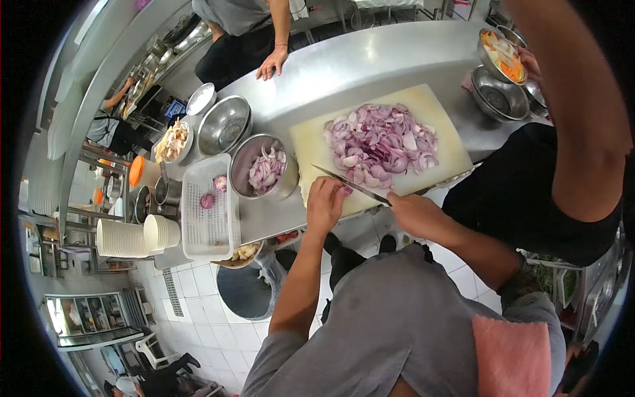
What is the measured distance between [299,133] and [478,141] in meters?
0.569

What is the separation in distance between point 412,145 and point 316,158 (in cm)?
26.1

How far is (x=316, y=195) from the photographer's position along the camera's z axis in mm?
463

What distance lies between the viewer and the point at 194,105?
2.363 ft

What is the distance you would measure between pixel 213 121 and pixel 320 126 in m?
0.420

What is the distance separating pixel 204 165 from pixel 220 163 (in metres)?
0.071

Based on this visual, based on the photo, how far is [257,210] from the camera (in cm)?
63.0

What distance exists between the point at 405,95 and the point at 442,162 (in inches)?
9.21

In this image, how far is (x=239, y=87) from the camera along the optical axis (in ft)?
2.492

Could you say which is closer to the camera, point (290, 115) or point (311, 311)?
point (311, 311)

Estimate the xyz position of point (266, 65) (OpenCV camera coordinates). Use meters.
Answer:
(-0.261, -0.556, 0.673)

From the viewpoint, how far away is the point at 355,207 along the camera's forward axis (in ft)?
1.749

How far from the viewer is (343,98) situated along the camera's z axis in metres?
0.618

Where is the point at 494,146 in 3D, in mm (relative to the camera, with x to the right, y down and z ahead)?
(527, -176, 481)

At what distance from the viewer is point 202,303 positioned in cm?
165.6

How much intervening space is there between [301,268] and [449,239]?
301mm

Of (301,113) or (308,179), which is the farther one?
(301,113)

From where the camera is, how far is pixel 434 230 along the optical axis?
33.2cm

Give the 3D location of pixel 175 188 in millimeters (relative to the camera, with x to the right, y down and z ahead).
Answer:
(-656, -52, 680)

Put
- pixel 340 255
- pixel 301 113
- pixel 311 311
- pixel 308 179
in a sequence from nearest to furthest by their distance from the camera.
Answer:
pixel 311 311 < pixel 308 179 < pixel 301 113 < pixel 340 255

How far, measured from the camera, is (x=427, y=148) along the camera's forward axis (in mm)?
478

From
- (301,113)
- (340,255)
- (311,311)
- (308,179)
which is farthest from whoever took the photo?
(340,255)
